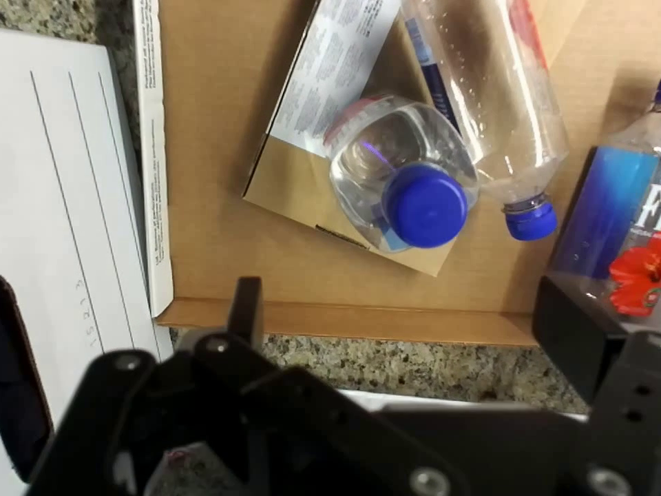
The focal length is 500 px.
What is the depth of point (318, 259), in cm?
41.6
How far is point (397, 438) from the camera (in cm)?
7.7
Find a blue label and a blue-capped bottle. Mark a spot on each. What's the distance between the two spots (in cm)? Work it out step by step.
Blue label: pixel (622, 169), depth ≈ 35.2 cm
Blue-capped bottle: pixel (652, 169), depth ≈ 33.2 cm
Offset in the image plane ≈ 0.8 cm
Depth offset = 35.2 - 33.2 = 2.0 cm
Total distance = √(offset in the image plane² + depth offset²) = √(0.8² + 2.0²) = 2.2 cm
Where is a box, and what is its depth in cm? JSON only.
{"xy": [340, 291], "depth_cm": 42.6}
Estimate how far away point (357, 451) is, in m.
0.076
